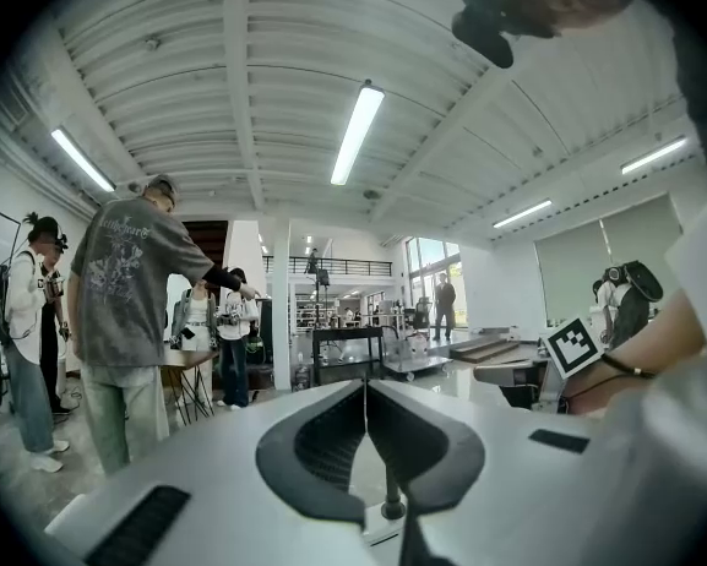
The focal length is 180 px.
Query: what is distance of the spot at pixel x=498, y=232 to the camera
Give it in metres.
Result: around 3.92 metres
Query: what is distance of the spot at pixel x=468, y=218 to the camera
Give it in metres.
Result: around 3.34 metres
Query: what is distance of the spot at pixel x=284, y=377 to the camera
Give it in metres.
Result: around 2.42 metres
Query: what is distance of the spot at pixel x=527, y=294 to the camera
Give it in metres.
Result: around 3.58 metres
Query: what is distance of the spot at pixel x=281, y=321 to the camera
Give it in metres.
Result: around 2.55 metres
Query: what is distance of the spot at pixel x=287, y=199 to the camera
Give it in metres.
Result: around 2.82 metres
